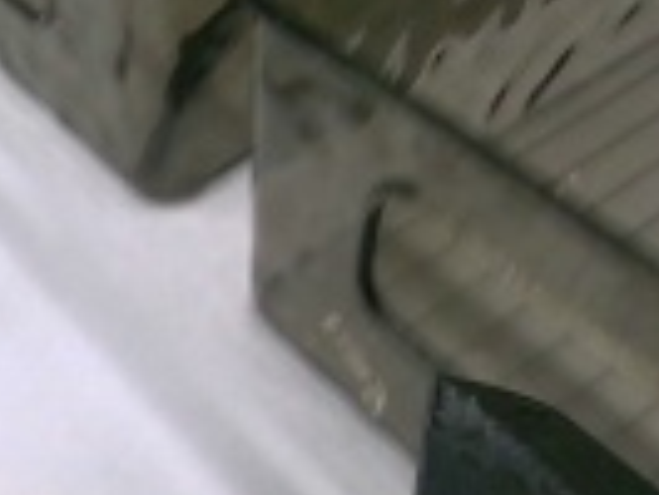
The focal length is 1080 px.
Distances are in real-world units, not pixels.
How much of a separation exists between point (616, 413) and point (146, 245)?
10.0 cm

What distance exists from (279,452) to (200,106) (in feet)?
0.248

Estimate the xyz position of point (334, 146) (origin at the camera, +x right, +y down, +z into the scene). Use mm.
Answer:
(0, -15, 173)

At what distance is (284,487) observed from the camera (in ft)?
0.653

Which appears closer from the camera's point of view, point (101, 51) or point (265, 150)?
point (265, 150)

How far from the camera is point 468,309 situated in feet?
0.749

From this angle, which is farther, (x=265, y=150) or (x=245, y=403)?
(x=245, y=403)

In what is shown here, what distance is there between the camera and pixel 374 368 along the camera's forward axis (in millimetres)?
198

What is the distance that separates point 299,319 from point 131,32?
0.211 ft

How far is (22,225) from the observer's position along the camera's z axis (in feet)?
0.790

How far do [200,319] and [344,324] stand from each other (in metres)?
0.039

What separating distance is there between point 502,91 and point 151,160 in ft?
0.256

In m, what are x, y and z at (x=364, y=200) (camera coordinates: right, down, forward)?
(0.004, -0.007, 0.174)

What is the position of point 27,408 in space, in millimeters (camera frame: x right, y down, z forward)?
(-60, 32, 207)

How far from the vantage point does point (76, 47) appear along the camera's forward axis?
232 millimetres

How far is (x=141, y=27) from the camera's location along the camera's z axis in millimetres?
210

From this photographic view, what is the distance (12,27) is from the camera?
0.253m

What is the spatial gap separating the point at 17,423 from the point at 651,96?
0.535ft

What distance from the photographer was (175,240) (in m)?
0.239

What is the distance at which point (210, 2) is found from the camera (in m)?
0.214
